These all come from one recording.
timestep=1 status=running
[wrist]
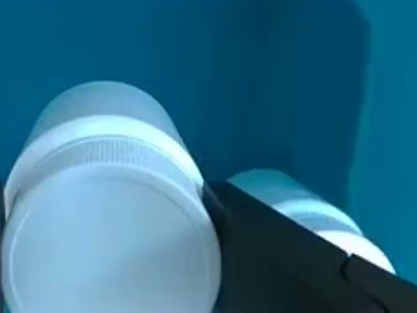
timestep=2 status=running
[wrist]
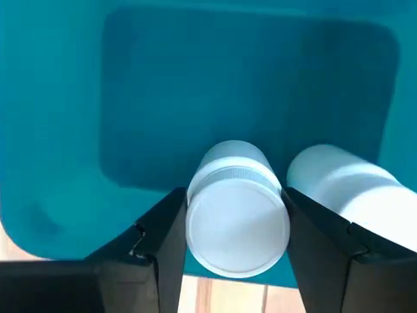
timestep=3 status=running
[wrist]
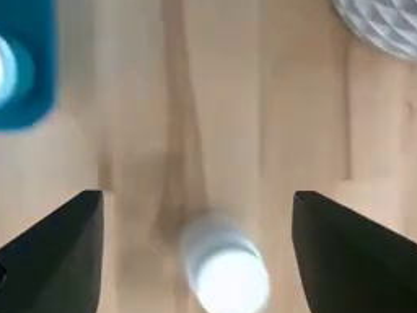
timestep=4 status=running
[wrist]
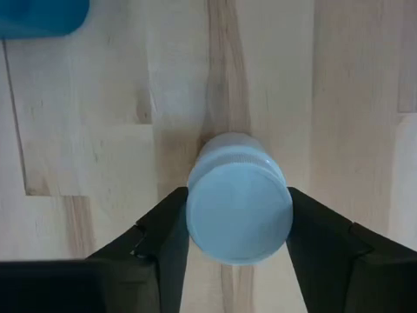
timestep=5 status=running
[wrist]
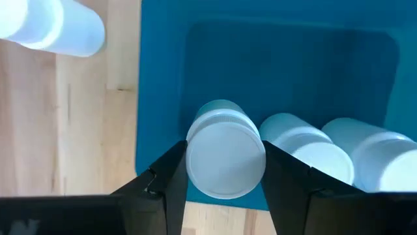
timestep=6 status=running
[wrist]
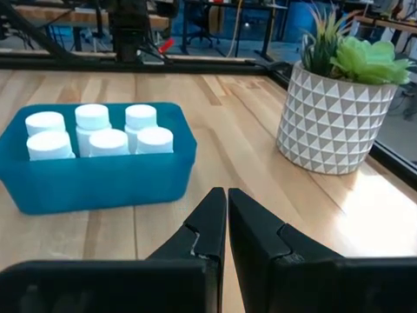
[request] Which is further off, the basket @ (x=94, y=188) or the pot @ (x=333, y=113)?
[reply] The pot sits farther back.
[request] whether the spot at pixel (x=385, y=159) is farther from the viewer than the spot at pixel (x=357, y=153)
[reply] Yes
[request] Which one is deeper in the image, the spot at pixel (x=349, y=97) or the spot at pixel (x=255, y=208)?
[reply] The spot at pixel (x=349, y=97) is deeper.
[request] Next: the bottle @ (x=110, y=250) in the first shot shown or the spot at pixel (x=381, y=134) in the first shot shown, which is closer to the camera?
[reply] The bottle @ (x=110, y=250) in the first shot shown, by the look of it.
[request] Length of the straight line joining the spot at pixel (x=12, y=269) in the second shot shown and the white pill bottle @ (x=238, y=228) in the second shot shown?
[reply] Close to 69 mm.
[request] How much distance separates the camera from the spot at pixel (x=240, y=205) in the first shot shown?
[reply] Its depth is about 98 mm.
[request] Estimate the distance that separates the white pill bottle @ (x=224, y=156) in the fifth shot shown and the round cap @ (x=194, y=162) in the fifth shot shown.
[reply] Estimated: 14 mm.
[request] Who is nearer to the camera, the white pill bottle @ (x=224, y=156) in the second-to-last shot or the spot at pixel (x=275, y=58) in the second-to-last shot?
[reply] I'd say the white pill bottle @ (x=224, y=156) in the second-to-last shot.
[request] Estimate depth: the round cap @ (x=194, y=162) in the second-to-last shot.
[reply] It's about 95 mm away.
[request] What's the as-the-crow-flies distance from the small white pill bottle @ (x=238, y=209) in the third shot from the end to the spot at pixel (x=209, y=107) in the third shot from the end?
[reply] I'd say 81 mm.
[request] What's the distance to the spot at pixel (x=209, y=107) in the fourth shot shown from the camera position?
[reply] Roughly 160 mm from the viewpoint.
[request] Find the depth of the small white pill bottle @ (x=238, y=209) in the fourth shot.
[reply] Its depth is about 92 mm.
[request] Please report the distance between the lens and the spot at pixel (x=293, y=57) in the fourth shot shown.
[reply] Approximately 149 mm.
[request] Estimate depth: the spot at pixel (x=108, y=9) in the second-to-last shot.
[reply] 175 mm or so.
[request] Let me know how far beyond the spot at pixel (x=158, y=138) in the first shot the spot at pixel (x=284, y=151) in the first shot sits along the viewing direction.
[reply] It's 125 mm farther away.
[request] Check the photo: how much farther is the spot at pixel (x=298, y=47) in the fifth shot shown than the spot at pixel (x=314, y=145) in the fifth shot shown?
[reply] 61 mm farther.
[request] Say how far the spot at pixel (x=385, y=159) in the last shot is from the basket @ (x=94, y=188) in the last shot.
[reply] Roughly 407 mm.
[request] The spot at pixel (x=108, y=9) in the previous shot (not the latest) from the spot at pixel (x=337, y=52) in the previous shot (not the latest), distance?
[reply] Approximately 189 mm.
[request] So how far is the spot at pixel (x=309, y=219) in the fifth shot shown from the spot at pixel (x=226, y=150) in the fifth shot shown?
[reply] Close to 42 mm.
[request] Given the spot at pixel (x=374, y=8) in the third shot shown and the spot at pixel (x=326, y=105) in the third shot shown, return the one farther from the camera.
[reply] The spot at pixel (x=326, y=105) in the third shot shown, it's more distant.
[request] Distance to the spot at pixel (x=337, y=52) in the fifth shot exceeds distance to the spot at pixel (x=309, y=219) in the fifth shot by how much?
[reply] 104 mm more distance.
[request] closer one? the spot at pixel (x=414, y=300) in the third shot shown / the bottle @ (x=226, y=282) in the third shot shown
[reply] Looks like the spot at pixel (x=414, y=300) in the third shot shown.
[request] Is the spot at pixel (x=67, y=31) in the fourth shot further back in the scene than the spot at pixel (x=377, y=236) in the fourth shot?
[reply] Yes
